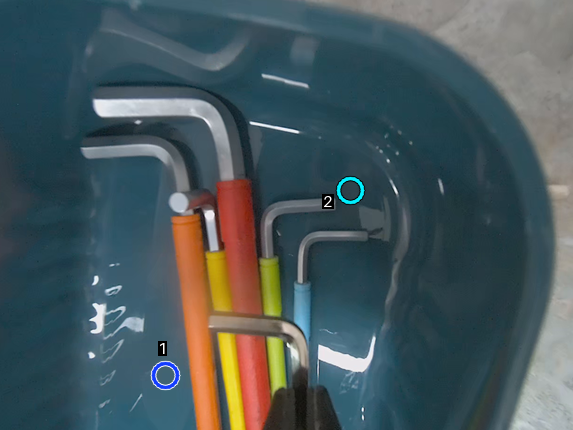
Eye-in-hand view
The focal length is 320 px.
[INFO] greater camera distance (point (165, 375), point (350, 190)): Point (165, 375).
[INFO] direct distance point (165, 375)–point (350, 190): 0.118m.
